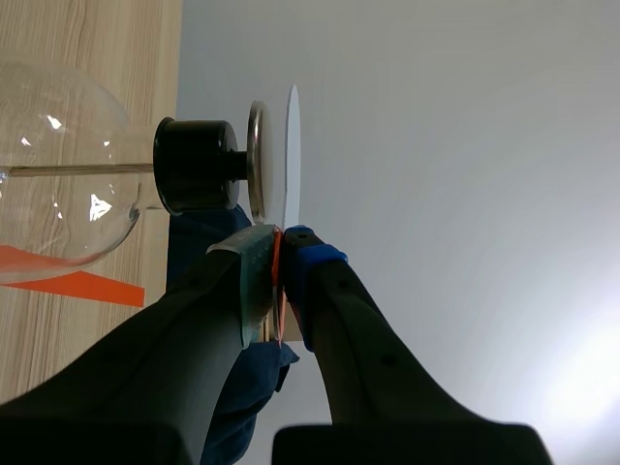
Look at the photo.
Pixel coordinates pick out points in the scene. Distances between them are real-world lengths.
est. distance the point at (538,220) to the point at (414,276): 341 mm
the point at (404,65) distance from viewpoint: 765 mm
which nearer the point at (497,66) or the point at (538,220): the point at (497,66)
